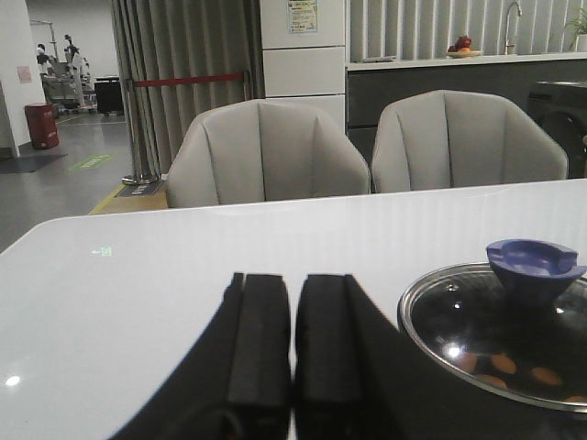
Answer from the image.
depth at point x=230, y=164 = 111.7 centimetres.
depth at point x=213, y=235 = 73.2 centimetres.
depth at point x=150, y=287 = 57.4 centimetres.
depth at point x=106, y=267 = 63.3 centimetres.
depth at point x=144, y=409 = 6.6 centimetres.
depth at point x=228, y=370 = 7.5 centimetres.
